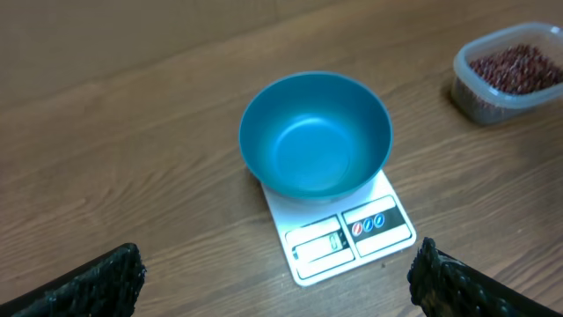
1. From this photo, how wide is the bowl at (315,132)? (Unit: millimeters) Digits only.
168
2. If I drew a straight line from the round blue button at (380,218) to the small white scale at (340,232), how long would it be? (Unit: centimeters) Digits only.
5.1
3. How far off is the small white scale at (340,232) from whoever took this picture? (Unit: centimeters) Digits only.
34.1
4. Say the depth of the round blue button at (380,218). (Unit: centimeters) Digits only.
34.5
